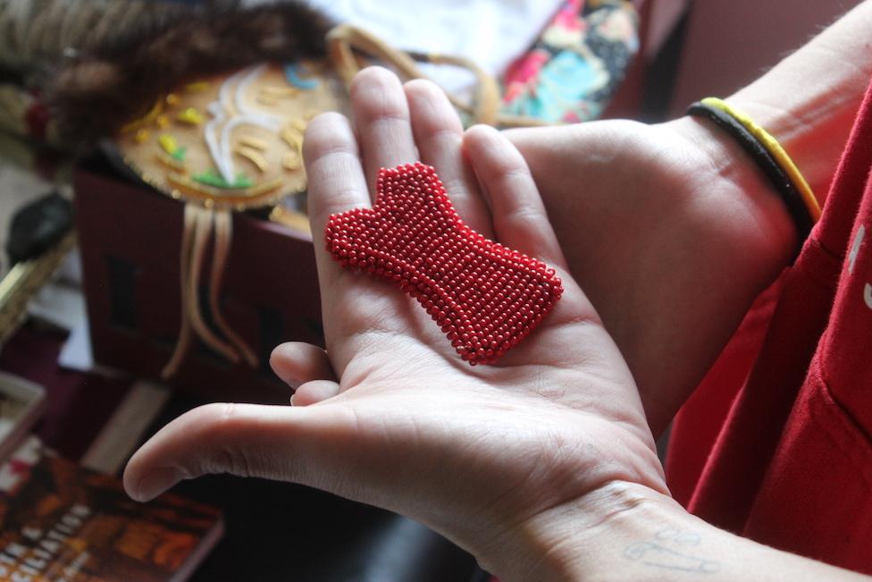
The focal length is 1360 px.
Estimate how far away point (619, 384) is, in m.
0.376
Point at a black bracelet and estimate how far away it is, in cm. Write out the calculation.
Position in the image: (762, 164)
Endpoints: (698, 101), (812, 224)
Apparent size = √((812 − 698)² + (224 − 101)²) = 168 px
True size ≈ 5.1 cm
Distance = focal length × true size / apparent size = 1360 × 5.1 / 168 = 41.3 cm
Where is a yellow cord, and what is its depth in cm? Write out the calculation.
Position in the image: (774, 153)
Endpoints: (716, 97), (819, 217)
Apparent size = √((819 − 716)² + (217 − 97)²) = 158 px
True size ≈ 4.7 cm
Distance = focal length × true size / apparent size = 1360 × 4.7 / 158 = 40.5 cm
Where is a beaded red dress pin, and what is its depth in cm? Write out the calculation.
Position in the image: (444, 264)
Endpoints: (355, 208), (533, 326)
Apparent size = √((533 − 355)² + (326 − 208)²) = 214 px
True size ≈ 6.2 cm
Distance = focal length × true size / apparent size = 1360 × 6.2 / 214 = 39.4 cm
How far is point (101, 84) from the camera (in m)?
0.475
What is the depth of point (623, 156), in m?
0.420
